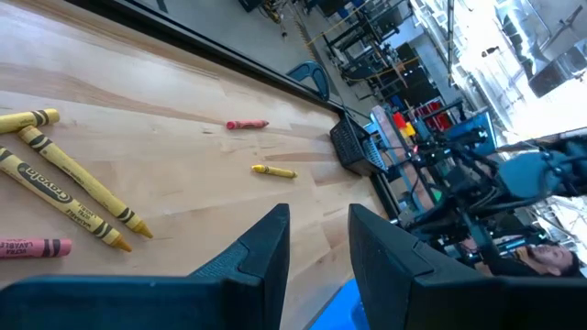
If a spotlight crossed the photo starting at the right edge, would it light the pink crayon near (16, 247) before or after lighting the centre?
after
Would an arrow drawn from the gripper pointing away from the yellow crayon near (39, 142) aim to the left or right?
right
If the gripper's shell got scuffed by the pink crayon near (16, 247), which side, left or right in the camera's view, would the scuff most likely be on?
left
Hit the yellow crayon near (39, 142) from its left side, as seen in the image: would it move toward the picture's middle?
yes
